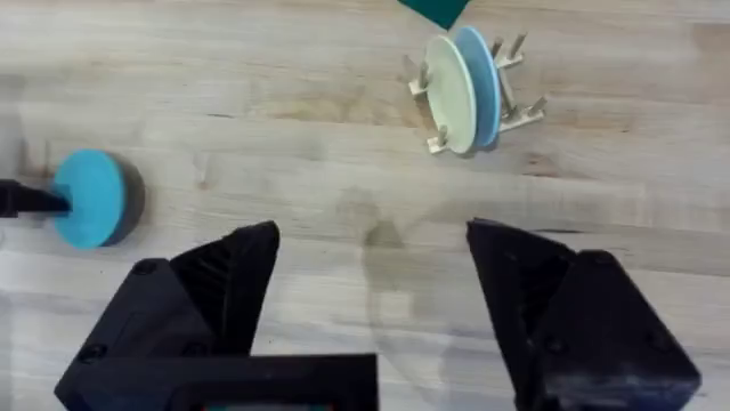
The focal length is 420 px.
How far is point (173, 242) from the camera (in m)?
0.487
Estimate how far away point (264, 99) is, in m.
0.491
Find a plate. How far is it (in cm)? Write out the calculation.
Pixel: (88, 196)
Edge pixels: (98, 150), (98, 247)
Apparent size = 247 - 150 = 97 px
Physical size ≈ 11.4 cm
Distance = focal length · physical size / apparent size = 420 · 11.4 / 97 = 49.4 cm
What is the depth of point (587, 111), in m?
0.459
